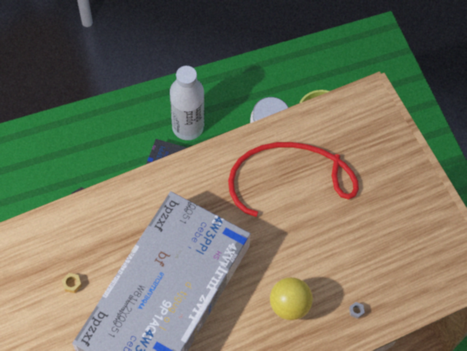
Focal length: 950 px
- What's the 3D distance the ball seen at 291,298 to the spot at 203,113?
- The actual distance between the ball seen at 291,298 and the spot at 203,113 is close to 0.68 m.
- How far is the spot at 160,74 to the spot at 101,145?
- The actual distance between the spot at 160,74 and the spot at 101,145 is close to 0.97 m.
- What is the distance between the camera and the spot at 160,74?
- In this image, the depth of the spot at 160,74 is roughly 2.49 m.
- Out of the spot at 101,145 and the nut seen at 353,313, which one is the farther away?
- Seen from the camera, of the spot at 101,145 and the nut seen at 353,313 the further one is the spot at 101,145.
